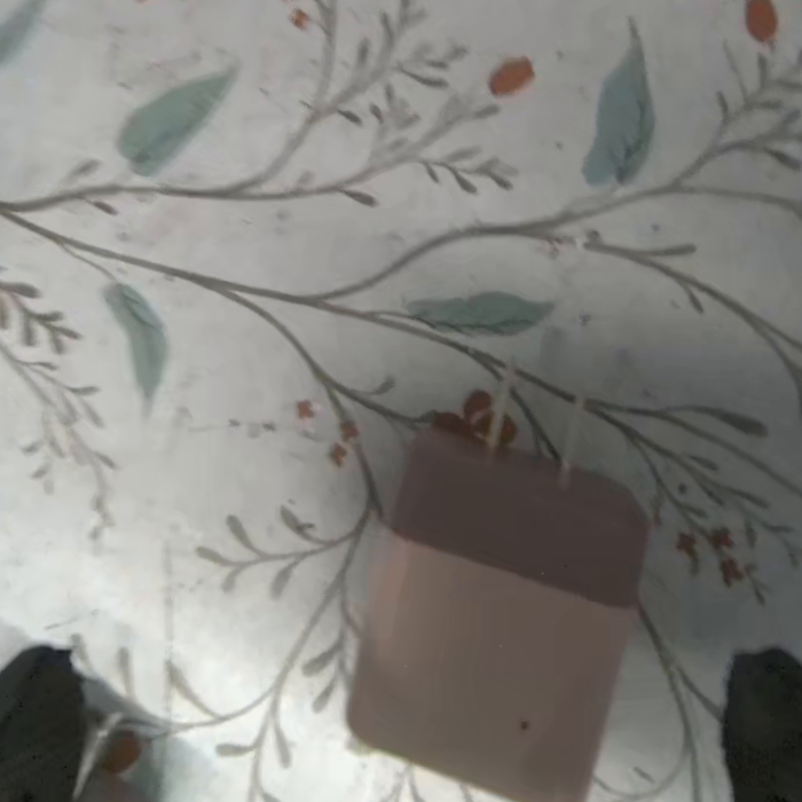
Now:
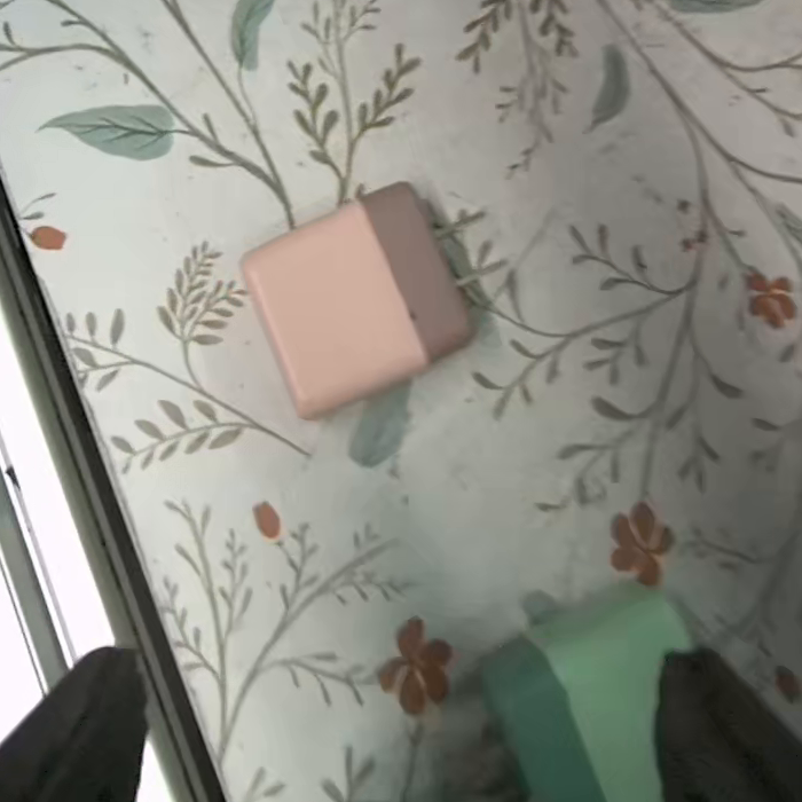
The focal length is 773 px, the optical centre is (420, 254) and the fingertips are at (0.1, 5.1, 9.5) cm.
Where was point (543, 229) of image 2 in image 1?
[169, 582]
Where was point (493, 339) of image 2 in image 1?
[195, 765]
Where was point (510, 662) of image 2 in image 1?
out of view
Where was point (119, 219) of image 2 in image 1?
out of view
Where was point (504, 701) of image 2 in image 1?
out of view
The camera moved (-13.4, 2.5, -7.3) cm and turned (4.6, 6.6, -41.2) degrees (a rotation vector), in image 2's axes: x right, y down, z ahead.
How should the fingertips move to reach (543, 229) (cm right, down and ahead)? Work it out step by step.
Match in image 1: (169, 582)
Lens distortion: small
With the camera's turn undone = (169, 582) rotated by (-4.6, -6.6, 41.2) degrees = (-129, 370)
Disparity in x = -129 - 543 = -672 px
Pixels from centre = -129 - 420 = -549 px
Depth = (focal length * move right - pixels from centre * move ahead) / disparity = (773 * (-13.4) - (-549) * (-7.3)) / (-672) = (-10358.2 - 4007.7) / (-672) = -14365.9 / (-672) = 21.4 cm
Right of the camera = (x - centre x) * depth / focal length = (543 - 420) * 21.4 / 773 = 3.4 cm
Down from the camera = (y - centre y) * depth / focal length = (229 - 254) * 21.4 / 773 = -0.7 cm
Offset = (right, down, depth) - fingertips = (3.4, -0.7, 21.4) - (0.1, 5.1, 9.5) = (3.3, -5.8, 11.9) cm
Is that point where the fingertips would close? no
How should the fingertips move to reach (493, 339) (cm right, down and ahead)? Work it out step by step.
Match in image 1: (195, 765)
Lens distortion: small
With the camera's turn undone = (195, 765) rotated by (-4.6, -6.6, 41.2) degrees = (-256, 546)
Disparity in x = -256 - 493 = -749 px
Pixels from centre = -256 - 420 = -676 px
Depth = (focal length * move right - pixels from centre * move ahead) / disparity = (773 * (-13.4) - (-676) * (-7.3)) / (-749) = (-10358.2 - 4934.8) / (-749) = -15293 / (-749) = 20.4 cm
Right of the camera = (x - centre x) * depth / focal length = (493 - 420) * 20.4 / 773 = 1.9 cm
Down from the camera = (y - centre y) * depth / focal length = (339 - 254) * 20.4 / 773 = 2.2 cm
Offset = (right, down, depth) - fingertips = (1.9, 2.2, 20.4) - (0.1, 5.1, 9.5) = (1.8, -2.9, 10.9) cm
Is that point where the fingertips would close? no
